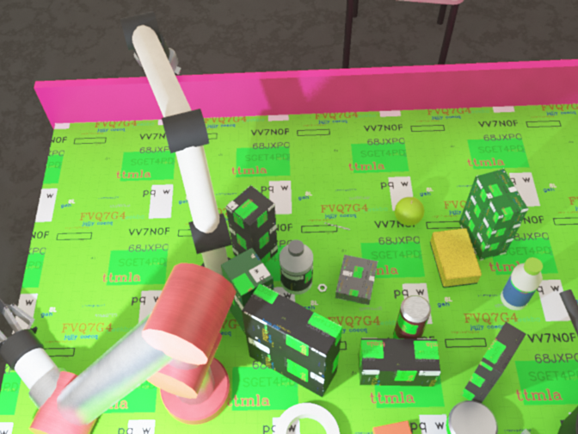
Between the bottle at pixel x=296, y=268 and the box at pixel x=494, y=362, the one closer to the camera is the box.
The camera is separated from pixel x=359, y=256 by 1.4 m.
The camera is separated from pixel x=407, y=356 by 1.2 m.
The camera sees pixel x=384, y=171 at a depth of 1.6 m.
